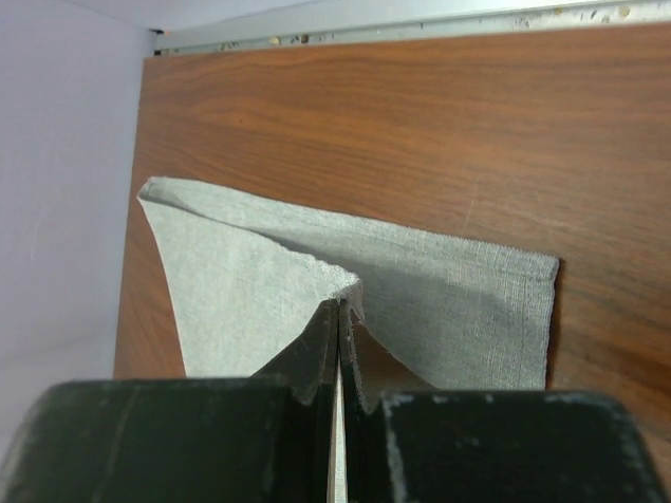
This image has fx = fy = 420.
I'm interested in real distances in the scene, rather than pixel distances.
Going straight from the spot at pixel <544, 151> to the spot at pixel <652, 161> covers four centimetres.
The vector from the spot at pixel <557, 113> to the spot at pixel <458, 324> has a length of ten centimetres.
When the spot at pixel <557, 113> and the spot at pixel <458, 324> are compared by distance to the camera, the closer is the spot at pixel <557, 113>.
The depth of the spot at pixel <317, 466> is six centimetres.
The distance from the camera to the spot at pixel <652, 161> is fourteen centimetres.
Looking through the camera, the spot at pixel <499, 335> is about eighteen centimetres away.
